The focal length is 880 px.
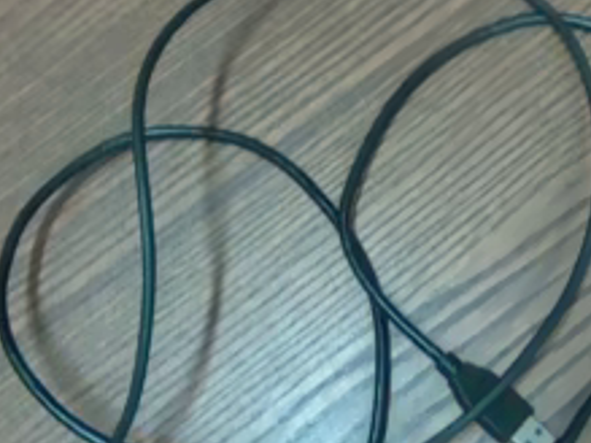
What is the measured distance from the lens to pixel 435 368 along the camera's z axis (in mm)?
310

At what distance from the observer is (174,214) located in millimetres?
347

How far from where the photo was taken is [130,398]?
1.053 feet

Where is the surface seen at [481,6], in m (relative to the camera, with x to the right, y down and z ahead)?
(0.074, -0.084, 0.348)

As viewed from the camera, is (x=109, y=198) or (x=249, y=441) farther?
(x=109, y=198)

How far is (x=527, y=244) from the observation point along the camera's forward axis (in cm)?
31.7

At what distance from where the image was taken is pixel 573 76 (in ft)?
1.092

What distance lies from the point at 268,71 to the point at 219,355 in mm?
115

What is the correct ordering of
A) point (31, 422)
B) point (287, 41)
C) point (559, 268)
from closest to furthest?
1. point (559, 268)
2. point (31, 422)
3. point (287, 41)

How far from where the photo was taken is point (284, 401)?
0.317 m

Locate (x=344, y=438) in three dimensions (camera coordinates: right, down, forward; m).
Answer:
(0.018, 0.078, 0.309)

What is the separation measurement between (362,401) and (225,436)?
0.052m

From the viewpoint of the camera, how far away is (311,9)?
361 millimetres

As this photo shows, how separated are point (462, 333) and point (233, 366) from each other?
0.085m

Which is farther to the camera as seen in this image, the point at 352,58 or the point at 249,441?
the point at 352,58

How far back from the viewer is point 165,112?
36.0cm

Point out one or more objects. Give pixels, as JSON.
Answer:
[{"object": "cables", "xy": [497, 390]}]

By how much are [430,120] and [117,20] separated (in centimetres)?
13.8
